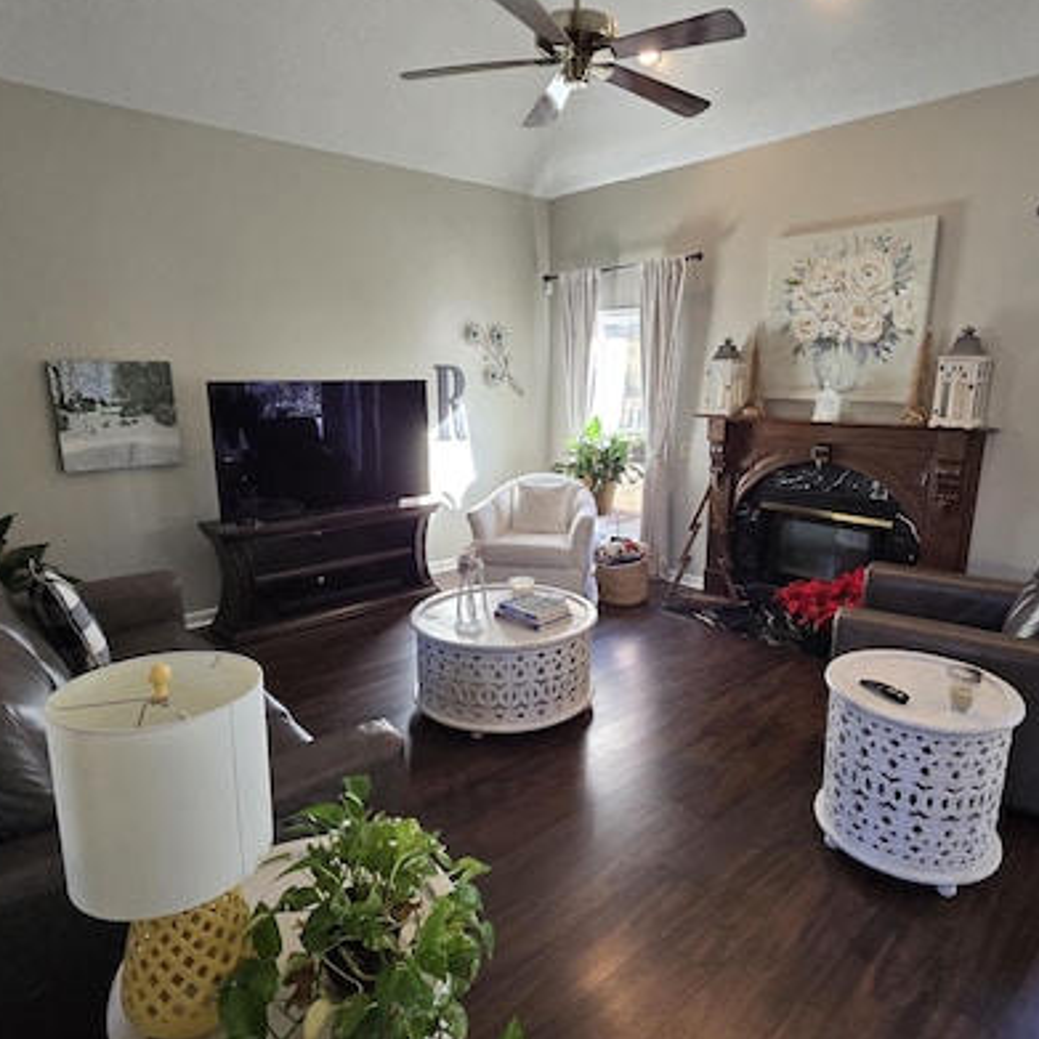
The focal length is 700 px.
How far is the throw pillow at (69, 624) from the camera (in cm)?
235.2
